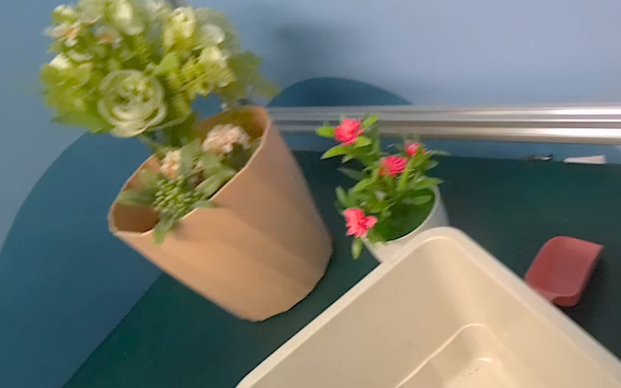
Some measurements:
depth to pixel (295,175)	25in.
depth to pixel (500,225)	21in.
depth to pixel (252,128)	26in.
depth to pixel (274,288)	24in.
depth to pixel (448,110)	25in.
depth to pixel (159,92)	22in.
